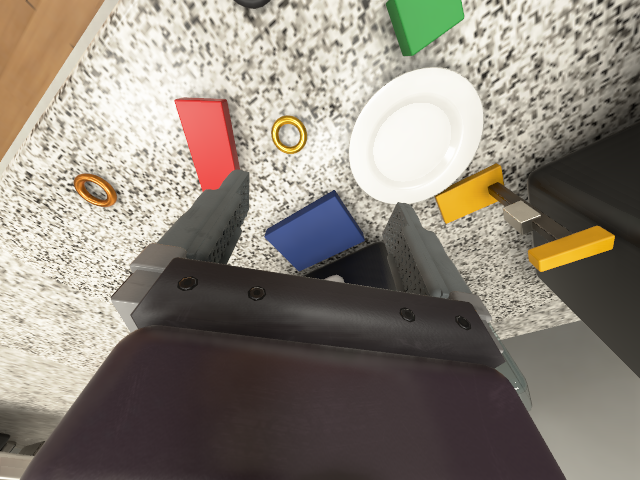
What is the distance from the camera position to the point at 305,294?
0.210ft

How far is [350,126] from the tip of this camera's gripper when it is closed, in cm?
19.5

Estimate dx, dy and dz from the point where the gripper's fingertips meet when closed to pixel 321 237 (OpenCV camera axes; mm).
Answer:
(1, 19, 228)

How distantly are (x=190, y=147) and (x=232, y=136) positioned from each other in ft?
0.181

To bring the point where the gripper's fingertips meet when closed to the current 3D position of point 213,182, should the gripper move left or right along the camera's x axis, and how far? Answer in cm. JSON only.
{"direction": "left", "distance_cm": 15.3}

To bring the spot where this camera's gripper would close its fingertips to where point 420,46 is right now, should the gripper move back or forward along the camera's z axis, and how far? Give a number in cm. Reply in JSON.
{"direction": "forward", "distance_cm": 6.8}

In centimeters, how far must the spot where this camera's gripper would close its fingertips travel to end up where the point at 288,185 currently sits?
21.1

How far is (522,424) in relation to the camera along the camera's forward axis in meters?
0.049

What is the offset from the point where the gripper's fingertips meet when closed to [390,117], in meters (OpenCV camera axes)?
(0.087, -0.131, 0.133)

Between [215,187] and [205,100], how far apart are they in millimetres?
109

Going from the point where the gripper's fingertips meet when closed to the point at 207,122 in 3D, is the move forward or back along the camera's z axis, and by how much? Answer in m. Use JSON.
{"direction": "forward", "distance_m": 0.123}

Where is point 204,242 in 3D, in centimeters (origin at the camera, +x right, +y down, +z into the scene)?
(-4.4, 0.1, 8.6)

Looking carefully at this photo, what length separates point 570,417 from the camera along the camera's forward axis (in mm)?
648

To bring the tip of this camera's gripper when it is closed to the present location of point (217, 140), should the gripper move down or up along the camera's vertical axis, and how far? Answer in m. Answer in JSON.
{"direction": "up", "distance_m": 0.103}

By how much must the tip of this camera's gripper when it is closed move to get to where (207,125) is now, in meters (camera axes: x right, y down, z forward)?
(-0.139, -0.117, 0.125)

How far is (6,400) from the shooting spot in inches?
38.25

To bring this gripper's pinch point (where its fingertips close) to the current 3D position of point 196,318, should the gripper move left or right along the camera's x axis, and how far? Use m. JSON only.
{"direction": "left", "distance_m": 0.030}

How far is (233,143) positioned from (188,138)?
53 mm

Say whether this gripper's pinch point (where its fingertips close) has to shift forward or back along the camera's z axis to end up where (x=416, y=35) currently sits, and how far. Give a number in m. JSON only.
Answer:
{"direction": "forward", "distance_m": 0.063}

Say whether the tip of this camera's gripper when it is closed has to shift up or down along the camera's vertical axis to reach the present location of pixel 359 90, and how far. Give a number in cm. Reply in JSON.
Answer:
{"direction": "up", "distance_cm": 15.6}
